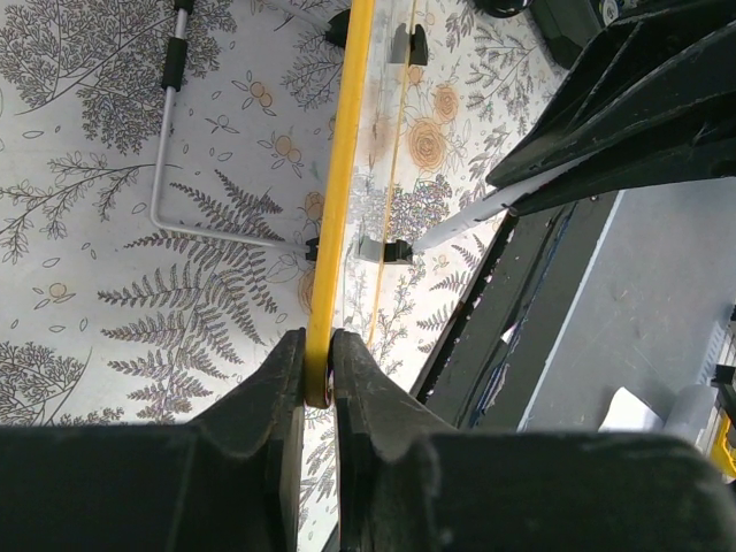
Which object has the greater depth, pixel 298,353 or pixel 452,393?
Probably pixel 452,393.
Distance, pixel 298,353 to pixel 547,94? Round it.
Straight line: 46 cm.
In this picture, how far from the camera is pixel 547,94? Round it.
49 cm, roughly.
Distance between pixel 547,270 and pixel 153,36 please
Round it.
40 cm or so.
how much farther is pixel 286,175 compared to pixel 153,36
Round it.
5 cm behind.
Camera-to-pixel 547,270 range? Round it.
About 50 cm from the camera.
